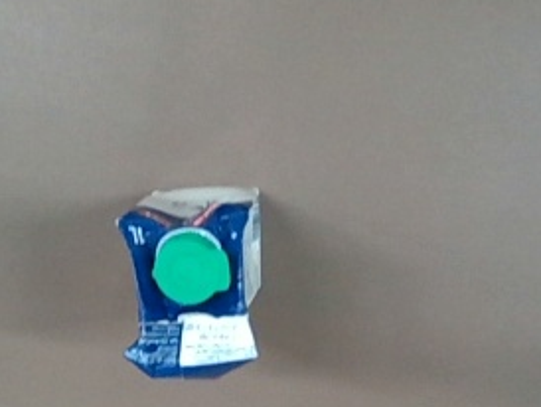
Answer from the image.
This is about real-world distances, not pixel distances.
Prompt: Between the point at (60,245) and the point at (46,374), what's the distance? A rough figure will do. Spell it out.
Response: Ten centimetres

Prompt: Range to the milk? A rough figure will do. Spell it out.
Response: Thirty-five centimetres

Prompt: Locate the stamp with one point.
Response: Not in this picture

Prompt: What's the camera depth reading for the point at (536,206)? A rough figure will do. Spell it out.
Response: Fifty-four centimetres

